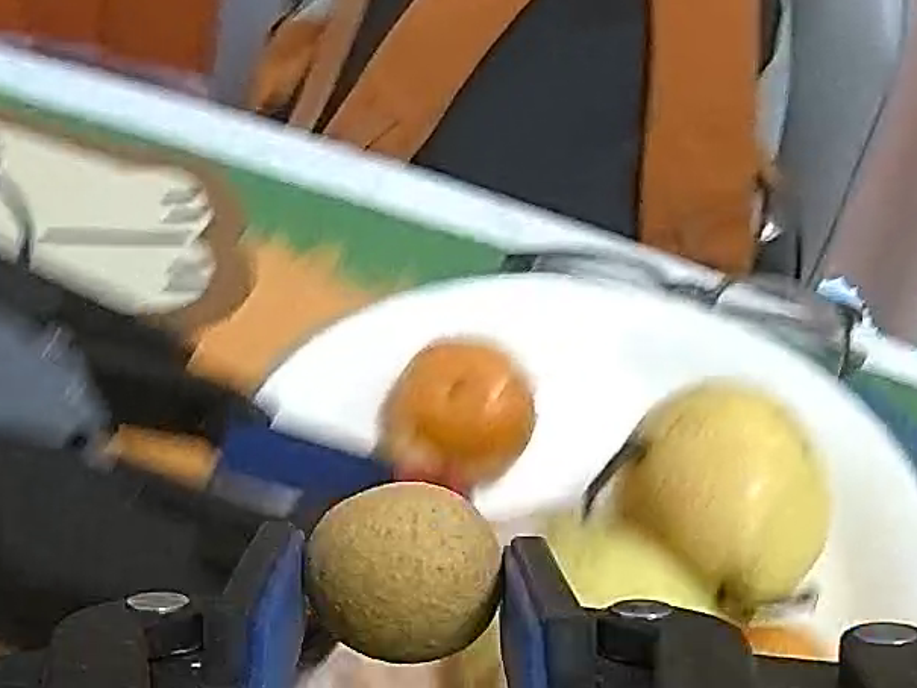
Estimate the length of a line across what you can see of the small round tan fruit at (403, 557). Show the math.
Real size ~ 2.4 cm
Edges: (403, 482), (403, 662)
Size in pixels = 662 - 482 = 180 px
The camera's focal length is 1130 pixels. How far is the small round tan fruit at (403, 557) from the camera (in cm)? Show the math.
Distance from the camera = focal length * real size / size in pixels = 1130 * 2.4 / 180 = 15.1 cm
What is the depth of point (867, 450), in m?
0.324
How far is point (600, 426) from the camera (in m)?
0.360
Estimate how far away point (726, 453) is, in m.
0.281
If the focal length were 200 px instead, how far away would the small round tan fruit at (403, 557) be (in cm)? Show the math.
Distance from the camera = focal length * real size / size in pixels = 200 * 2.4 / 180 = 2.7 cm
